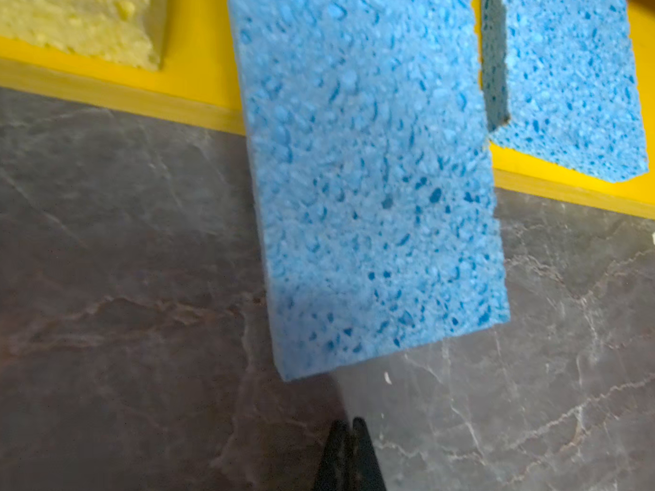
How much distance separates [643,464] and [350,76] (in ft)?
0.63

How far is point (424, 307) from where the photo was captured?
0.09 meters

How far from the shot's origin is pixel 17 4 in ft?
0.25

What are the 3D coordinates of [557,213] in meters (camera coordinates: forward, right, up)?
(0.143, 0.108, 0.014)

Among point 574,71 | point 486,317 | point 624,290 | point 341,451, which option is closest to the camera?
point 341,451

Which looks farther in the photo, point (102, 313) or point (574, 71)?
point (574, 71)

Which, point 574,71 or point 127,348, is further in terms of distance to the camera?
point 574,71

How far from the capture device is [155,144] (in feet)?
0.34

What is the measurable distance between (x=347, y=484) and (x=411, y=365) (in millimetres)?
48

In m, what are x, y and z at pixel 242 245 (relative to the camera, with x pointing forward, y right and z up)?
(0.103, -0.026, 0.000)

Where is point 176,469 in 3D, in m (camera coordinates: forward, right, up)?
(0.087, -0.040, -0.056)

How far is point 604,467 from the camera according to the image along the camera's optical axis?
12.2 cm

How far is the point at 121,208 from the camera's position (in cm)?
9.6

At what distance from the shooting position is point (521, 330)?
12.5 cm

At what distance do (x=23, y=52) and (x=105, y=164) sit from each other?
28 mm

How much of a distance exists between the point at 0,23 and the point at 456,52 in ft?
0.39

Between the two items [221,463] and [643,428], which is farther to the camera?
[643,428]

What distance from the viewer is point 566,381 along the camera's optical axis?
0.13 meters

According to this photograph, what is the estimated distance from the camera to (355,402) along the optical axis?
0.10 meters

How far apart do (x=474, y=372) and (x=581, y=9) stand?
15.3 centimetres

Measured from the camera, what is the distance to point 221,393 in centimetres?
9.3

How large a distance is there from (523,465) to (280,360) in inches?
4.04

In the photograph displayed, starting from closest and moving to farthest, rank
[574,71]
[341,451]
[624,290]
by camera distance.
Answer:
1. [341,451]
2. [574,71]
3. [624,290]
